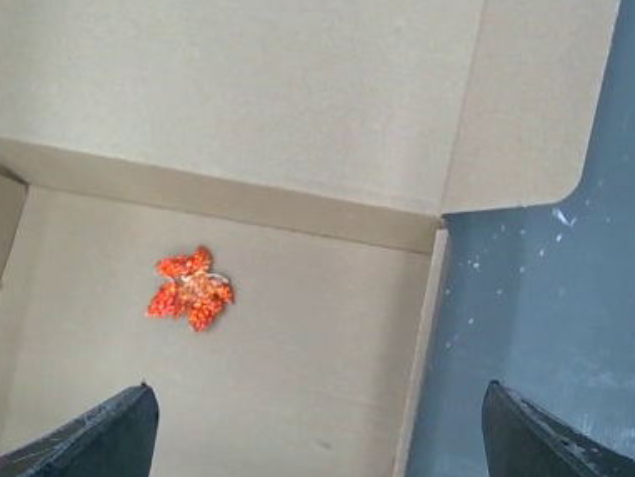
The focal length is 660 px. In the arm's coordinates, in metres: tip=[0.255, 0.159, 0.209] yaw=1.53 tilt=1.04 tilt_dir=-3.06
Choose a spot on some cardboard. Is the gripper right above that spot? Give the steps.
Cardboard: pixel (252, 84)
Going straight down, the gripper lands at: (398, 408)
Gap right in the image ≈ -0.060 m
Gap up in the image ≈ 0.148 m
Image right, in the arm's axes = (cos(yaw), sin(yaw)) = (cos(1.53), sin(1.53)) = (0.041, 0.999)
Image up, in the arm's axes = (-sin(yaw), cos(yaw)) = (-0.999, 0.041)
Move = gap right * image right + gap up * image up = -0.060 * (0.041, 0.999) + 0.148 * (-0.999, 0.041) = (-0.150, -0.054) m
New position = tip + move = (0.255, 0.159) + (-0.150, -0.054) = (0.105, 0.105) m
Length of the move = sqrt((-0.150)^2 + (-0.054)^2) = 0.159 m
Lined up (within 0.02 m)? 0.159 >= 0.02, so no
